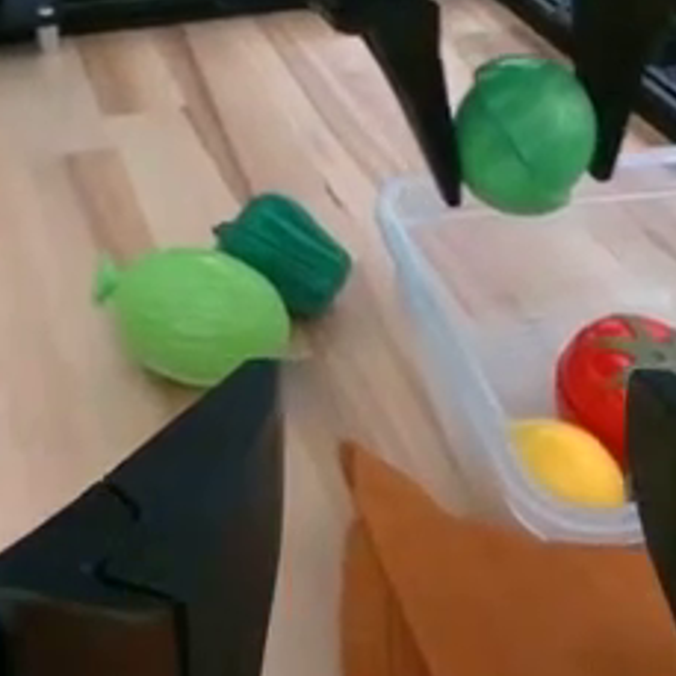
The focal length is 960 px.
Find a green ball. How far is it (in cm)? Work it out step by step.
Location: (523, 119)
Endpoints: (525, 57), (525, 214)
Apparent span = 214 - 57 = 157 px
True span: about 5.0 cm
Depth = focal length * true span / apparent span = 960 * 5.0 / 157 = 30.6 cm
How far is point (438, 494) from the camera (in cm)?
33.8
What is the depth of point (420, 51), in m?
0.281
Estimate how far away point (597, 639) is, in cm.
23.5
